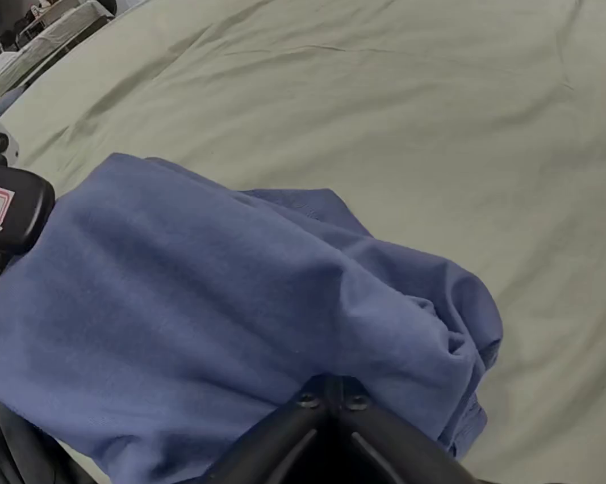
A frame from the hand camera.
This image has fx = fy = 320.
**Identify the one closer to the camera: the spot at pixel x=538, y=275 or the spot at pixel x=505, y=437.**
The spot at pixel x=505, y=437.

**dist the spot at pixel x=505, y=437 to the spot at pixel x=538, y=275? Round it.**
About 0.07m.

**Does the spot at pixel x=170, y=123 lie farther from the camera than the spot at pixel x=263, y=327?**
Yep.

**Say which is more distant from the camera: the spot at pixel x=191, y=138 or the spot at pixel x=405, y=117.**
The spot at pixel x=191, y=138.

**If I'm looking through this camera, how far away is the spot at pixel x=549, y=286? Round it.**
About 0.11m.

